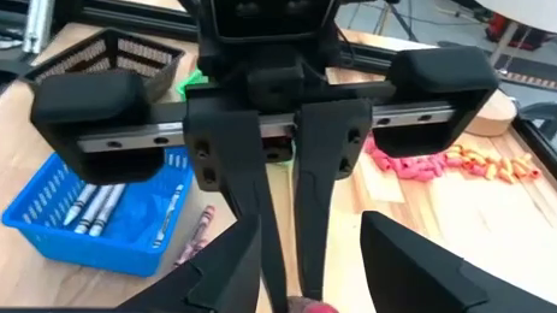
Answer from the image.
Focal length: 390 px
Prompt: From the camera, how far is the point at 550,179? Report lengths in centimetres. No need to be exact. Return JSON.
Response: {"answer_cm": 53}

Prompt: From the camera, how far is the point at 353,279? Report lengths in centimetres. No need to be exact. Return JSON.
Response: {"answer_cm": 35}

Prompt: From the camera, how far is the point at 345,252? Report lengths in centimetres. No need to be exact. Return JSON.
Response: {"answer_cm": 37}

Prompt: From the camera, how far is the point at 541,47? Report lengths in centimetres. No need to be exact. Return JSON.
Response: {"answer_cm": 345}

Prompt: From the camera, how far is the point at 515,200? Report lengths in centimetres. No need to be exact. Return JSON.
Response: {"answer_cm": 48}

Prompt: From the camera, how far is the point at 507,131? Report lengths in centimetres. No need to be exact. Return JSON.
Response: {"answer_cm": 61}

